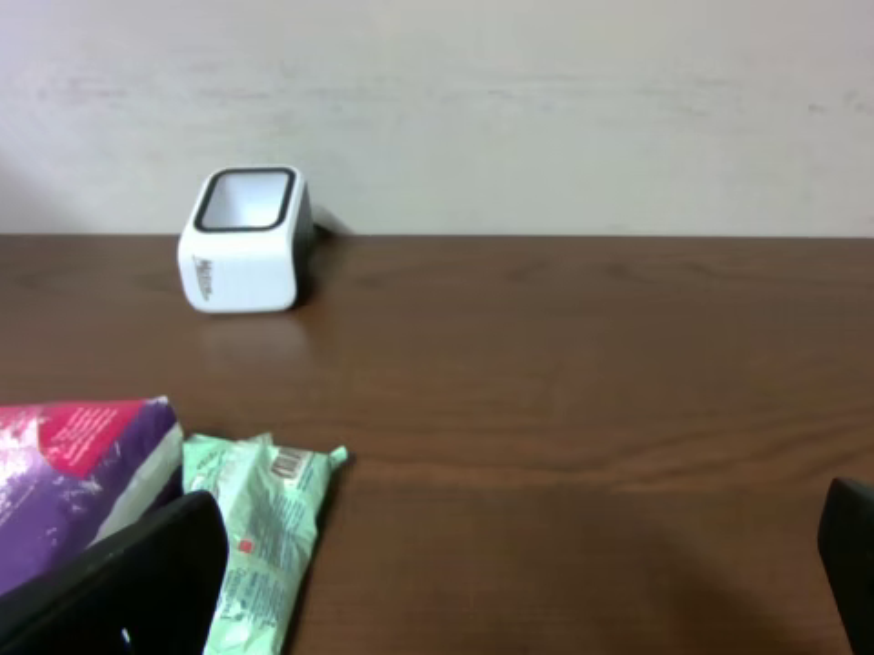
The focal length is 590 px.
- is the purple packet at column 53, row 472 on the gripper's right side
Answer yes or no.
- No
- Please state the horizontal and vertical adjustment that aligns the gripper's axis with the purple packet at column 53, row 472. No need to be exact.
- 0.20 meters to the left and 0.09 meters down
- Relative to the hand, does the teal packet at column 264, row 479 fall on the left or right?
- Left
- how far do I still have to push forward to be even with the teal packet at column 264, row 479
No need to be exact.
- 0.15 meters
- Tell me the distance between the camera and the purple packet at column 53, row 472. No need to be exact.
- 0.25 meters
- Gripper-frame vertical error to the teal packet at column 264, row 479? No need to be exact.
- 0.11 meters down
